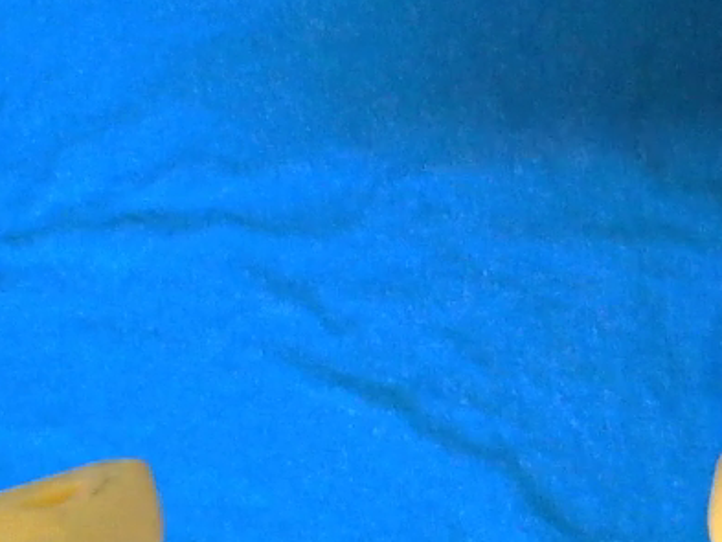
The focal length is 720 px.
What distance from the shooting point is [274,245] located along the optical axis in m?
0.186

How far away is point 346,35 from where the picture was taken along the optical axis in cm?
17.0

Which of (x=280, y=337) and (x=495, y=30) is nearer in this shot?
(x=495, y=30)

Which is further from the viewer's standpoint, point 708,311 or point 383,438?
point 383,438

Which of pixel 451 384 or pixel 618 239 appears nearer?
pixel 618 239

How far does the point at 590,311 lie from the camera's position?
0.160m

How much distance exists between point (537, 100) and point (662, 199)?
0.035 m

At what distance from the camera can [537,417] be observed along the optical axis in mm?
169

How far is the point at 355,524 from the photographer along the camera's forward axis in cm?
19.1

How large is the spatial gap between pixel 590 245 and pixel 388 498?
0.270 feet

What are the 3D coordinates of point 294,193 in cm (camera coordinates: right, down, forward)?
(-1.6, -2.0, 18.2)

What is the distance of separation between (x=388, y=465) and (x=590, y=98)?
0.102m

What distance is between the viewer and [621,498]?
164mm

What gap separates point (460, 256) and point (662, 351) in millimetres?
50

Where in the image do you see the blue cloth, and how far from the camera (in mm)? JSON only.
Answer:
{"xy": [421, 237], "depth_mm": 172}

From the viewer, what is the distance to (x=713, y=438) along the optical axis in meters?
0.154

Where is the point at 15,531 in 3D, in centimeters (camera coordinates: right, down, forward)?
(-3.4, 2.6, 7.6)

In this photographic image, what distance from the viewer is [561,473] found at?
0.168 metres
